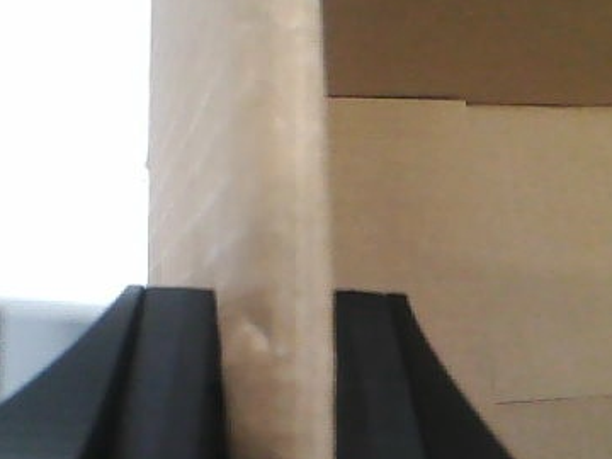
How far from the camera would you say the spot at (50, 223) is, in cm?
59 cm
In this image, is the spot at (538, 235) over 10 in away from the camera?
yes
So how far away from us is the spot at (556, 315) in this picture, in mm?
348 mm
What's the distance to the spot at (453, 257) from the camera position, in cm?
34 cm
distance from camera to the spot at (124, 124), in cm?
66 cm
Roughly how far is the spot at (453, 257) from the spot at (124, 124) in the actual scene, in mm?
385 mm
